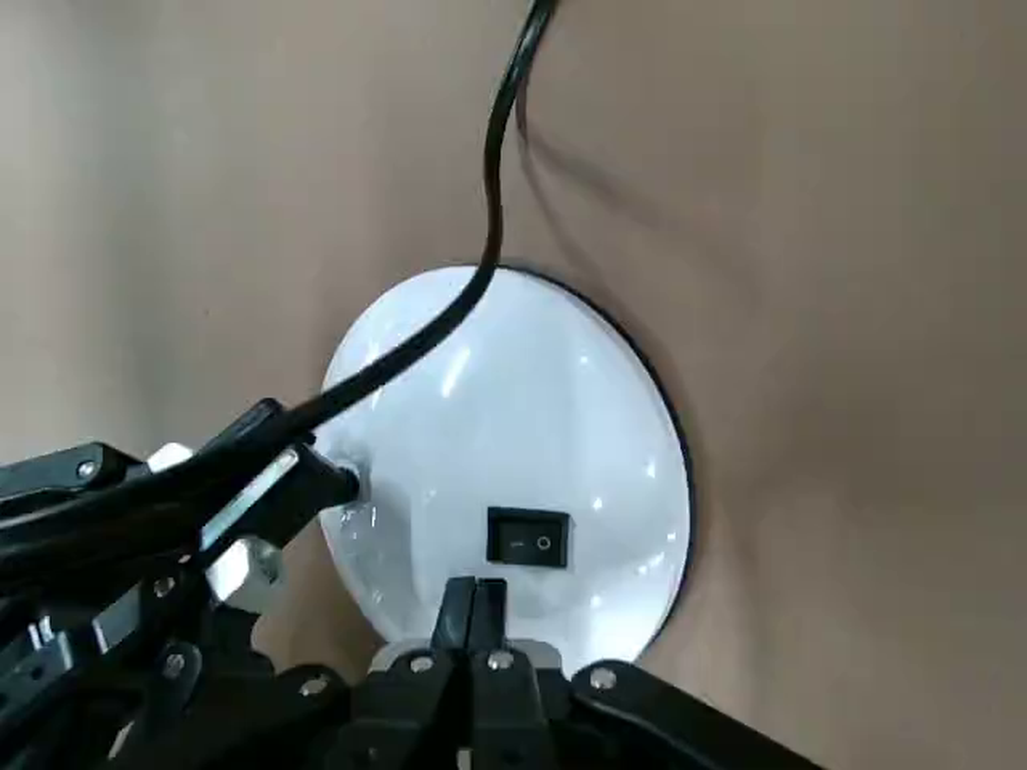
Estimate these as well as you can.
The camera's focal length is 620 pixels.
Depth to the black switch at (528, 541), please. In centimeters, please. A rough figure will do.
18 cm.
